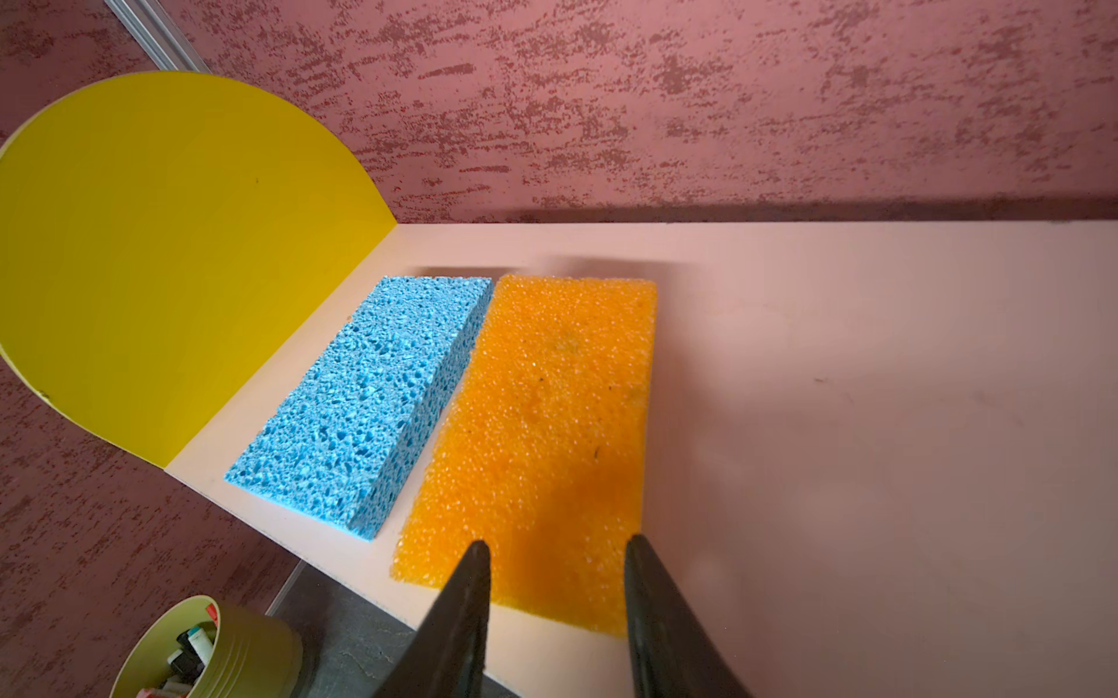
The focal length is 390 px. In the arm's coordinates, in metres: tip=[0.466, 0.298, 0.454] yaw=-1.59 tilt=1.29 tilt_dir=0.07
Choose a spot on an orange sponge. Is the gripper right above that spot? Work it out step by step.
Orange sponge: pixel (545, 435)
Spot straight below the gripper: (559, 578)
Error right in the picture ≈ -0.003 m
Error up in the picture ≈ 0.038 m
Picture right, in the arm's axes = (cos(yaw), sin(yaw)) = (cos(-1.59), sin(-1.59)) = (-0.019, -1.000)
Picture up, in the arm's axes = (-sin(yaw), cos(yaw)) = (1.000, -0.019)
Move = error right × picture right + error up × picture up = -0.003 × (-0.019, -1.000) + 0.038 × (1.000, -0.019) = (0.038, 0.002) m
Target = tip + move = (0.466, 0.298) + (0.038, 0.002) = (0.504, 0.300) m
Distance to move = √(0.038² + 0.002²) = 0.038 m
Lined up (within 0.02 m)? 0.038 ≥ 0.02, so no
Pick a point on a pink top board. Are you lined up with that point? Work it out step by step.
Pink top board: pixel (848, 393)
Spot straight below the gripper: (559, 578)
Error right in the picture ≈ 0.096 m
Error up in the picture ≈ 0.049 m
Picture right, in the arm's axes = (cos(yaw), sin(yaw)) = (cos(-1.59), sin(-1.59)) = (-0.019, -1.000)
Picture up, in the arm's axes = (-sin(yaw), cos(yaw)) = (1.000, -0.019)
Move = error right × picture right + error up × picture up = 0.096 × (-0.019, -1.000) + 0.049 × (1.000, -0.019) = (0.047, -0.097) m
Target = tip + move = (0.466, 0.298) + (0.047, -0.097) = (0.513, 0.201) m
Distance to move = √(0.047² + (-0.097)²) = 0.108 m
Lined up (within 0.02 m)? 0.108 ≥ 0.02, so no
